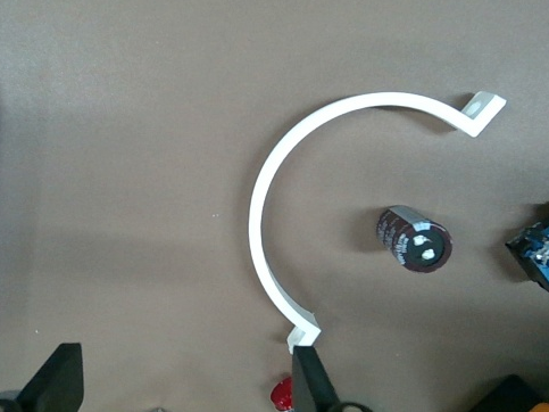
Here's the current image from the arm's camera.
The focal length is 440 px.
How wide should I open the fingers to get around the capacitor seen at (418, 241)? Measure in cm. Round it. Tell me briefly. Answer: Width-wise, the capacitor seen at (418, 241) comes in at 3 cm.
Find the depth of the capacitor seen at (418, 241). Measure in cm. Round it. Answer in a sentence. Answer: The range from the camera to the capacitor seen at (418, 241) is 24 cm.
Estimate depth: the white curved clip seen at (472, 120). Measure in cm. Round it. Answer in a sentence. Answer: The depth of the white curved clip seen at (472, 120) is 25 cm.
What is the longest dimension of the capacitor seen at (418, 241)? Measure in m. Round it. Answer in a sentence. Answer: At its longest, the capacitor seen at (418, 241) measures roughly 0.05 m.
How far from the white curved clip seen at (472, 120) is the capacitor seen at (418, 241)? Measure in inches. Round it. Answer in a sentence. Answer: Going straight from the capacitor seen at (418, 241) to the white curved clip seen at (472, 120) covers 3 in.
